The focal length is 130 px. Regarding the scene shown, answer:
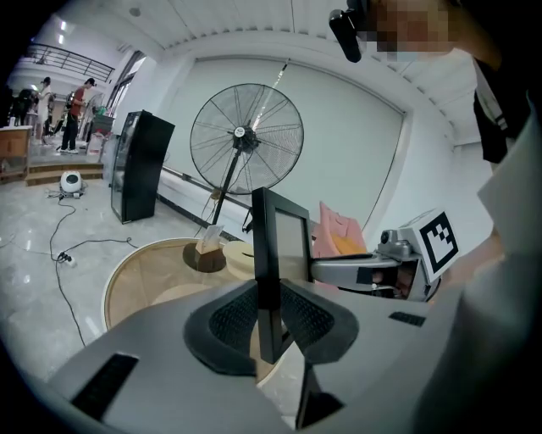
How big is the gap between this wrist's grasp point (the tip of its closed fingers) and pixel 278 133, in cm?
87.3

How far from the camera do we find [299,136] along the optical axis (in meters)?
0.719

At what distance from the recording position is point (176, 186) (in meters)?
1.497

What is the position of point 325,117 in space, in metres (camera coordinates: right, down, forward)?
(0.661, -1.190, 1.211)

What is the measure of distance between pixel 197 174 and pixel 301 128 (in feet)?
5.046

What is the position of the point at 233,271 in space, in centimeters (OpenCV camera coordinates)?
(-14.0, 20.8, 46.3)

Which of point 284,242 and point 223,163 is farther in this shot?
point 223,163

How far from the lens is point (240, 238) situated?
148.8 centimetres

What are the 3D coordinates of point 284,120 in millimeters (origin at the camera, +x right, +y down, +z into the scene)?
(93, -626, 704)

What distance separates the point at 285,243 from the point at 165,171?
8.271 ft

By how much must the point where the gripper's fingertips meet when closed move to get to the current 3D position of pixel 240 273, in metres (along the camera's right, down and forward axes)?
(-0.120, 0.158, 0.348)

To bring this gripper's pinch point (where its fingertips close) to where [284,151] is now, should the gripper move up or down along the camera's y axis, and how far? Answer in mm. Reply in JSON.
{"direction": "up", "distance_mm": 483}

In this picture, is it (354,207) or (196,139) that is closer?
(196,139)

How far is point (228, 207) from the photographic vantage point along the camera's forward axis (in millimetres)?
1461

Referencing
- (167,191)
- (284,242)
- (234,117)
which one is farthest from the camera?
(167,191)

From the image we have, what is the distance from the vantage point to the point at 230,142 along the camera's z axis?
2.561 ft

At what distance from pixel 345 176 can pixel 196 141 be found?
149.7 centimetres

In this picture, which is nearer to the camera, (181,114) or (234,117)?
(234,117)

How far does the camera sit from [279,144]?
759 mm

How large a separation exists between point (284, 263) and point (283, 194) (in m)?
1.412

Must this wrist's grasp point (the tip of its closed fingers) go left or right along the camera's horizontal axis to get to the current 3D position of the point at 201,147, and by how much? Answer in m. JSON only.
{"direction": "left", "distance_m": 0.481}

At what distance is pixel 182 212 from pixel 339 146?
2.157 m

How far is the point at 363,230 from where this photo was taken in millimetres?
1371

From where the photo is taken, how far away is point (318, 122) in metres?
1.240

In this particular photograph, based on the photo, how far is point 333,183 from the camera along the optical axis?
4.469 ft

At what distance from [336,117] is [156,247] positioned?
1983 millimetres

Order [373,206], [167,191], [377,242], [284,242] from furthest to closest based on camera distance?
[167,191]
[373,206]
[377,242]
[284,242]
